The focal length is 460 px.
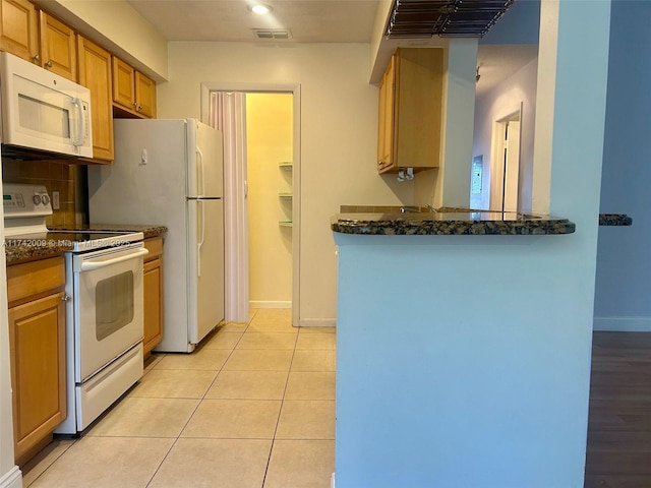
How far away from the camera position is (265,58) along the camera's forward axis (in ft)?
12.4

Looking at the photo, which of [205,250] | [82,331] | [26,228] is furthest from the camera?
[205,250]

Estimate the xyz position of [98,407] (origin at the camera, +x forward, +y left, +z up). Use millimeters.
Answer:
(2180, 1085, -779)

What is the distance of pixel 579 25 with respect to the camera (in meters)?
1.37

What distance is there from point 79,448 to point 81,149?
152 centimetres

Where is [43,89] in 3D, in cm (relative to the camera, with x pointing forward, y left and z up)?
(217, 134, 73)

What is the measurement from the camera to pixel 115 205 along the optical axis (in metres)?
3.14

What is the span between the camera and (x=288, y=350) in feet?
10.9

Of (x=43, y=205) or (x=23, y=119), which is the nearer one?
(x=23, y=119)

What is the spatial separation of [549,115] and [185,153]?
7.72 ft

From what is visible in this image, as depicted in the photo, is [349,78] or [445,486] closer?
[445,486]

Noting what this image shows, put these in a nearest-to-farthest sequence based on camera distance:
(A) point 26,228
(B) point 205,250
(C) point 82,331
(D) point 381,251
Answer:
(D) point 381,251 < (C) point 82,331 < (A) point 26,228 < (B) point 205,250

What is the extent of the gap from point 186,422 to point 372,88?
2.86 metres

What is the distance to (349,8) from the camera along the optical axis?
305cm

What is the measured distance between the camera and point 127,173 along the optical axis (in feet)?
10.2

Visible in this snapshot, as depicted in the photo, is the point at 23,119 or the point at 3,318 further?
the point at 23,119

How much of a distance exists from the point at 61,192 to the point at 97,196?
21cm

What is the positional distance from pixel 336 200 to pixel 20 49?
7.77ft

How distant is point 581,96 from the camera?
138 cm

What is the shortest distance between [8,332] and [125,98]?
2.10m

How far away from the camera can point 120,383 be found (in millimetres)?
2395

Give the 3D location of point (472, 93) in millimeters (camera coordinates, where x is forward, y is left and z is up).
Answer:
(2670, -860, 883)

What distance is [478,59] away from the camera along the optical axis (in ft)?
13.2
